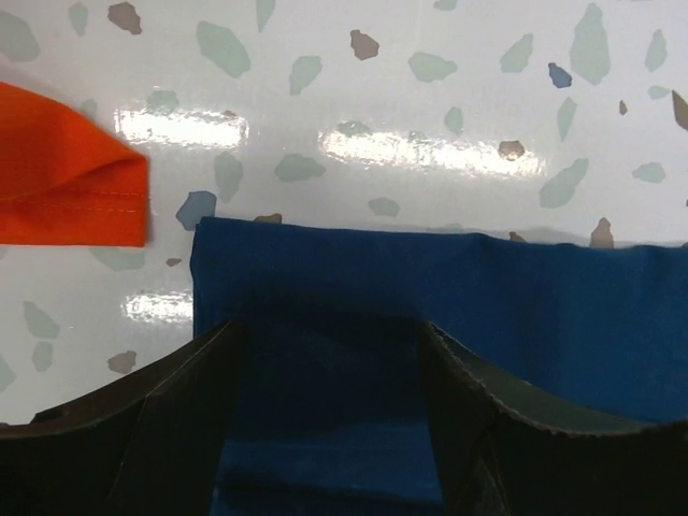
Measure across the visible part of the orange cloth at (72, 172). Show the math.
True span ≈ 4.3 cm
Edge pixels: (71, 242), (74, 111)
Span in the image = √((74 − 71)² + (242 − 111)²) = 131 px
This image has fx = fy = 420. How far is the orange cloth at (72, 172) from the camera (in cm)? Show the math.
Depth = focal length × true span / span in the image = 420 × 4.3 / 131 = 13.8 cm
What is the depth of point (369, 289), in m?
0.16
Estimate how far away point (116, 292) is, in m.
0.15
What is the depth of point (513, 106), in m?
0.15
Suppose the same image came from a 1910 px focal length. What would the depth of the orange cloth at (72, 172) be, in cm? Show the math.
Depth = focal length × true span / span in the image = 1910 × 4.3 / 131 = 62.7 cm
